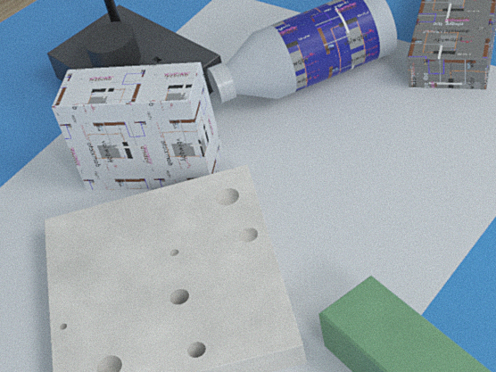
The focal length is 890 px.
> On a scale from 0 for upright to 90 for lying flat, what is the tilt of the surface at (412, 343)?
About 90 degrees
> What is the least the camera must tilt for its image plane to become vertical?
About 44 degrees
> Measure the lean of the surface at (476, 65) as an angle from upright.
About 0 degrees
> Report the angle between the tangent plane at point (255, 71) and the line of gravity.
About 29 degrees
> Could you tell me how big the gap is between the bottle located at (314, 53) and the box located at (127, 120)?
About 3 centimetres
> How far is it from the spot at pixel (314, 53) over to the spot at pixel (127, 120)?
About 16 centimetres
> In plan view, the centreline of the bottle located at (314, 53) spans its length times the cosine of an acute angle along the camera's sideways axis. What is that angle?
About 22 degrees
